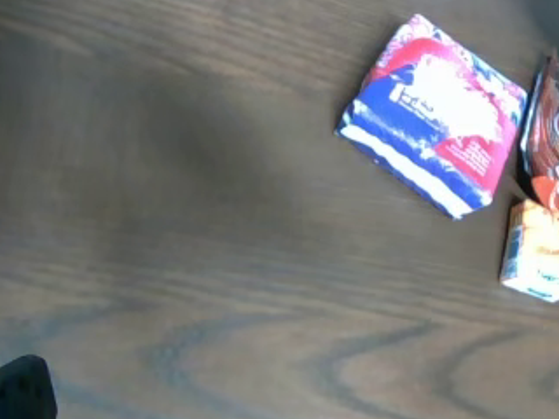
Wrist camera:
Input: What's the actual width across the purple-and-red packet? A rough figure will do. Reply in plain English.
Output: 137mm, roughly.
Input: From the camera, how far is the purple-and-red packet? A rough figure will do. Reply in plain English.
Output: 464mm or so.
